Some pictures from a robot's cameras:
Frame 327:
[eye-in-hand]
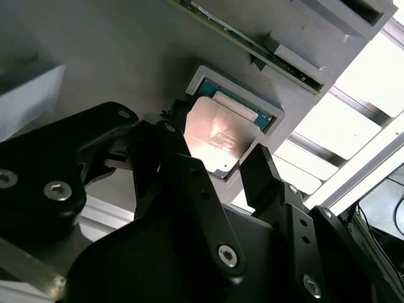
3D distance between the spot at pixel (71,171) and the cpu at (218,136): 0.091 m
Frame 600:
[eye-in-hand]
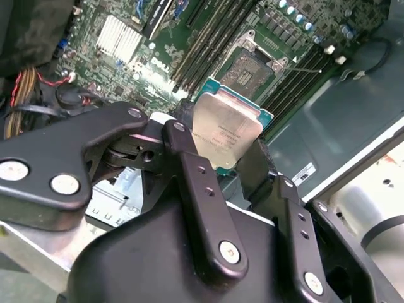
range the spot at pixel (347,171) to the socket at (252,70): 0.171 m
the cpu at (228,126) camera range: 0.144 m
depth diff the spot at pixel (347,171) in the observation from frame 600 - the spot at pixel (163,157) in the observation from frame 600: 0.120 m
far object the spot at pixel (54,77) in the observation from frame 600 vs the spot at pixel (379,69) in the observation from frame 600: the spot at pixel (54,77) in the observation from frame 600
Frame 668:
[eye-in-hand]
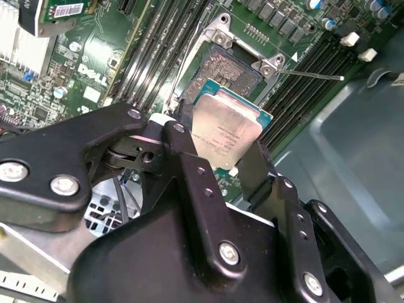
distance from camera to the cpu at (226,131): 0.147 m
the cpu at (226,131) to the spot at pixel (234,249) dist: 0.091 m
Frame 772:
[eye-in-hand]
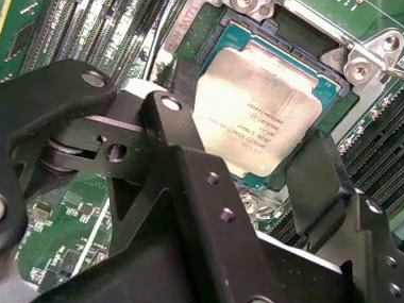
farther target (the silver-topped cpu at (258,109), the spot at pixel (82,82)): the silver-topped cpu at (258,109)
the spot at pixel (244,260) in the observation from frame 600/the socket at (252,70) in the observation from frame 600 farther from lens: the socket at (252,70) in the observation from frame 600
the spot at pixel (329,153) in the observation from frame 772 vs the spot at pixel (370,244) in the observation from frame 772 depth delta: 0.043 m
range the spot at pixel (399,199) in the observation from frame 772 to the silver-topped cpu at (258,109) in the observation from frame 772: 0.077 m
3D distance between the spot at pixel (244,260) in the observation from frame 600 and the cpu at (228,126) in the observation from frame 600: 0.092 m
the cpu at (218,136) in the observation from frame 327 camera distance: 0.147 m
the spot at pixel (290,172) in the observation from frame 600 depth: 0.300 m
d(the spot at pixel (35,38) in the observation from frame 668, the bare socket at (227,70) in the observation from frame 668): 0.155 m
